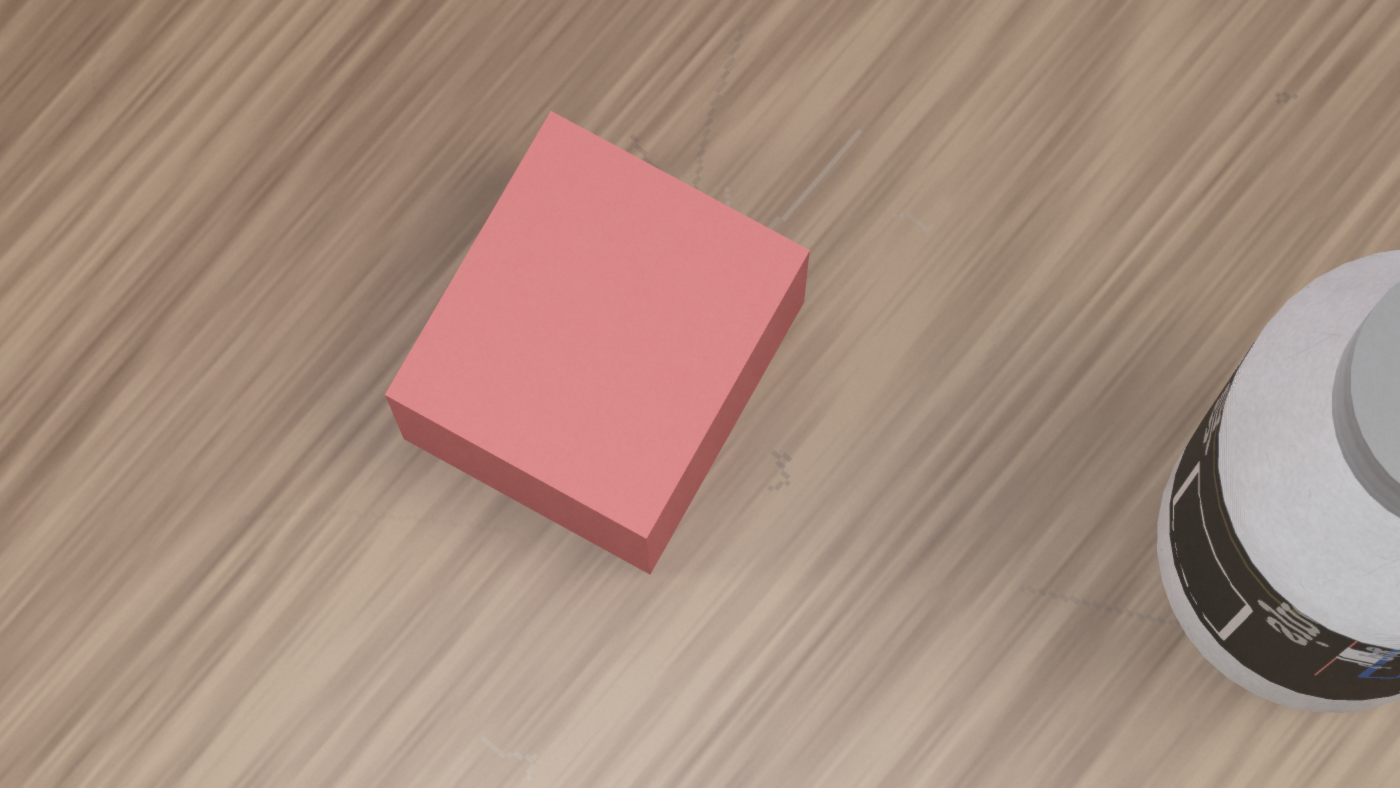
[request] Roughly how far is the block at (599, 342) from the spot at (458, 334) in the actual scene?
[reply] Around 1.9 centimetres.
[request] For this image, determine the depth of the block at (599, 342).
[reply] Looks like 50.1 centimetres.
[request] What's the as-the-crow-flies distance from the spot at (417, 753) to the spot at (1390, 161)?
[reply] Roughly 16.2 centimetres in a straight line.
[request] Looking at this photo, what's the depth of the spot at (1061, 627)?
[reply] About 52.5 centimetres from the camera.
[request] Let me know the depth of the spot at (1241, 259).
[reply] About 53.5 centimetres.
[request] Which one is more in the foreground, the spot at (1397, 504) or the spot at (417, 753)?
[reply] The spot at (1397, 504) sits closer.
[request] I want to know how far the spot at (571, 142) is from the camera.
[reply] 50.6 centimetres from the camera.
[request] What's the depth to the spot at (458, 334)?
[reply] That's 50.1 centimetres.
